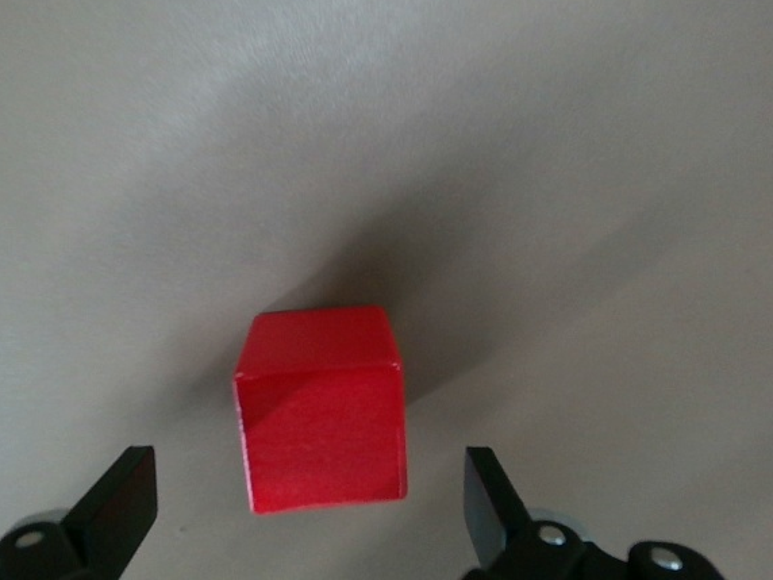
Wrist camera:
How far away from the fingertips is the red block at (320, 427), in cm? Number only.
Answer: 3.1
